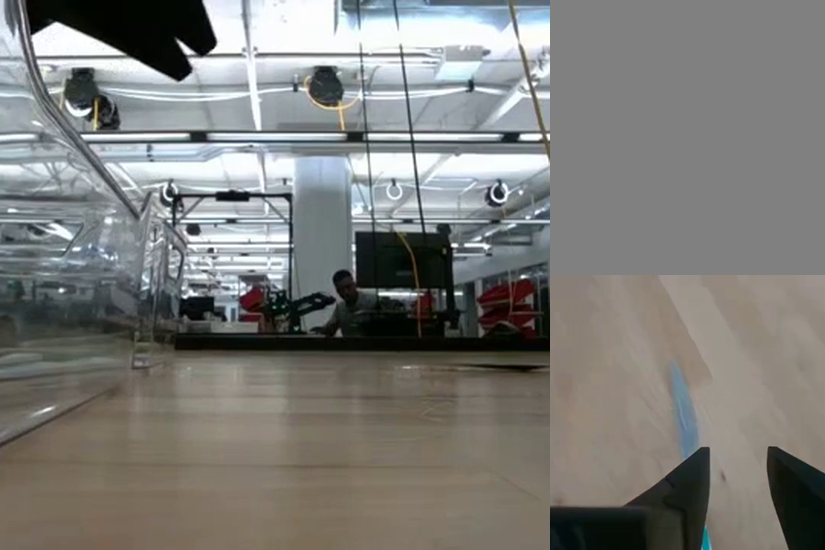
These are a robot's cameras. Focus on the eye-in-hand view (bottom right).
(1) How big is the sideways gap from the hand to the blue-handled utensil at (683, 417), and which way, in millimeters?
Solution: left: 39 millimeters
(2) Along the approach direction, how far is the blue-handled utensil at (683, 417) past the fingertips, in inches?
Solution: 4.6 inches
